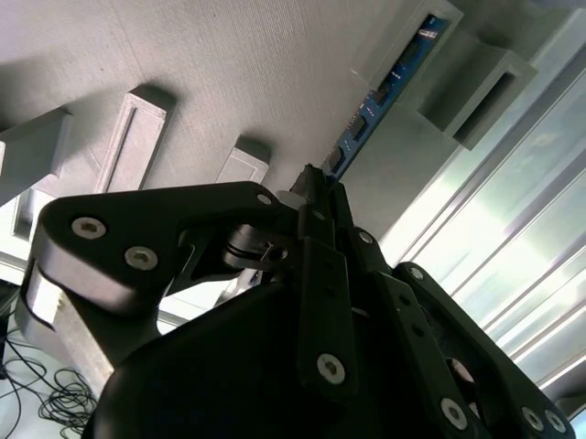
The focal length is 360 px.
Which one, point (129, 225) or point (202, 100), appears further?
point (202, 100)

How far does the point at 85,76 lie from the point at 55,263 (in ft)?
0.38

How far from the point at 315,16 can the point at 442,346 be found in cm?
12.5

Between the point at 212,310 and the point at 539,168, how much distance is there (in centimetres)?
18.0

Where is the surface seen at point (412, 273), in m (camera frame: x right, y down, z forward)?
(0.039, 0.018, 0.118)

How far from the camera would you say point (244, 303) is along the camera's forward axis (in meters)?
0.08

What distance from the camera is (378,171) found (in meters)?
0.17

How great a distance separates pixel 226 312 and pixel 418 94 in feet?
0.42

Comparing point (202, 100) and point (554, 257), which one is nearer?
point (202, 100)

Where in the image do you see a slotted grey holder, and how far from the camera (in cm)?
(370, 69), 13.9 cm

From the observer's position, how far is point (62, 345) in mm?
75

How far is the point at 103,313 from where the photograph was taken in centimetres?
6.8

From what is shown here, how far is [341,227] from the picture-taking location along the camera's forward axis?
0.13 m

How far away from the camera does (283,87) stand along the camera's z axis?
0.15 m

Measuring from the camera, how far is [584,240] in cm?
20.2

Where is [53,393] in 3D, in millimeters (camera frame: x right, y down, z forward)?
(-996, 739, 1498)

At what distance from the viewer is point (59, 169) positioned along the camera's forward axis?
0.17 meters

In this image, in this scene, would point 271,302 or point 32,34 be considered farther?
point 32,34
